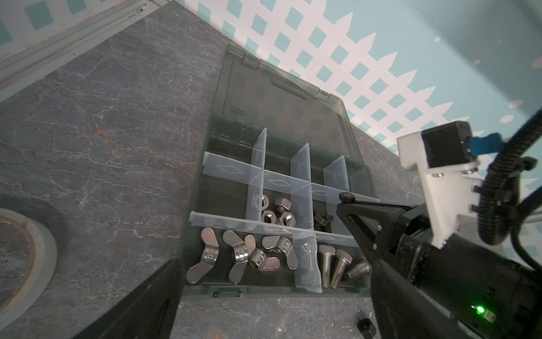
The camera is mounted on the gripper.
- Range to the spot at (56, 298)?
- 162 millimetres.
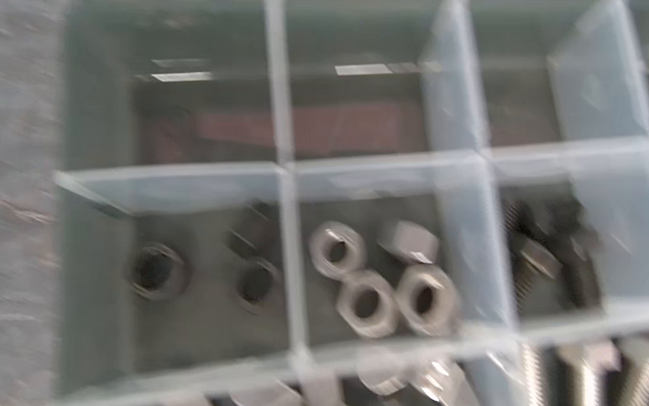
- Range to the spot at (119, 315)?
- 188 millimetres.
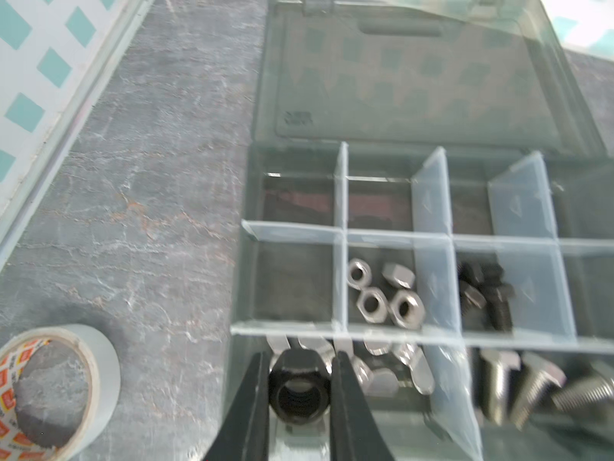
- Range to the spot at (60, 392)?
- 201 millimetres.
